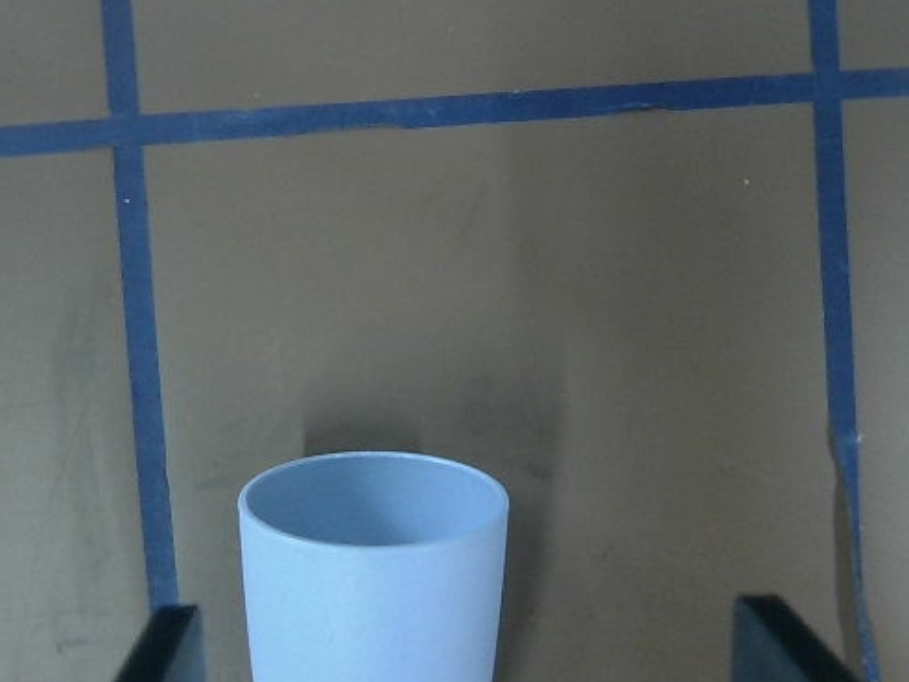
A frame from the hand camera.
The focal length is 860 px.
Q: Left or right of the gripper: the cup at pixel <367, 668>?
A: I'd say left.
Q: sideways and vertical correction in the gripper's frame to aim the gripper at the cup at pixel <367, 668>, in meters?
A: Move 0.020 meters left and 0.042 meters down.
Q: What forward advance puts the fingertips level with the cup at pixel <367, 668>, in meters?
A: That'd be 0.059 meters.
